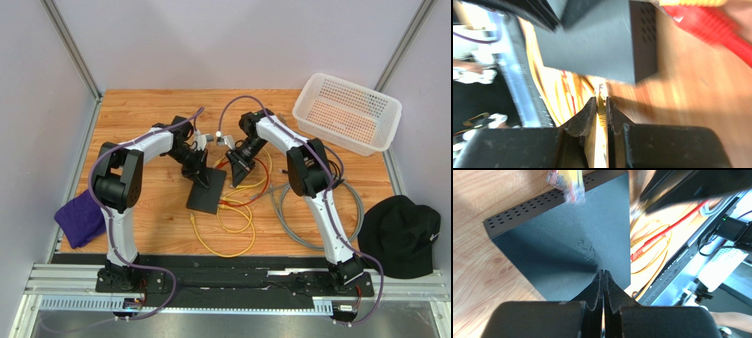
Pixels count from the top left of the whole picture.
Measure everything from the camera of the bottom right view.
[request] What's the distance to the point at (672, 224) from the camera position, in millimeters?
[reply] 270mm
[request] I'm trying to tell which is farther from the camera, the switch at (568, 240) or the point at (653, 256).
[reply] the point at (653, 256)
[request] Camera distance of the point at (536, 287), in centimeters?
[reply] 11cm
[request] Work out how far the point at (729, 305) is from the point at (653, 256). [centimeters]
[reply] 386cm
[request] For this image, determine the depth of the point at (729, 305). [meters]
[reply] 3.08m
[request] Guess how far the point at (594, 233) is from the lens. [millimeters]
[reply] 120mm
